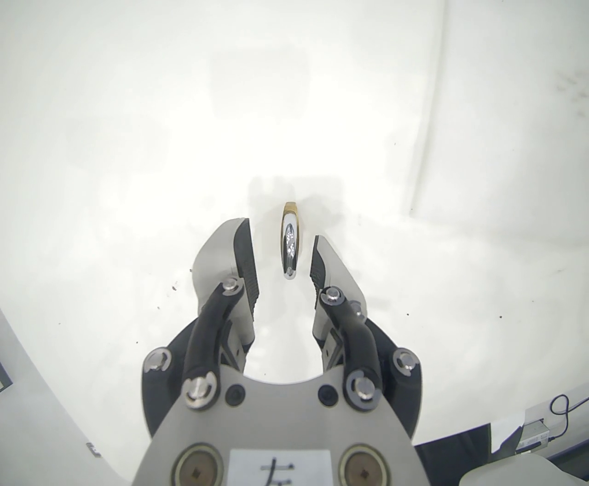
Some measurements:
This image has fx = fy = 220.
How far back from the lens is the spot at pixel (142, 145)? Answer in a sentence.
The spot at pixel (142, 145) sits about 6.4 inches away.
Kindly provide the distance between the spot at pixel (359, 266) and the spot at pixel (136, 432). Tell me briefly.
About 12.4 inches.
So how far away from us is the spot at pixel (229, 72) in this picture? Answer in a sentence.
The camera is 5.8 inches from the spot at pixel (229, 72).
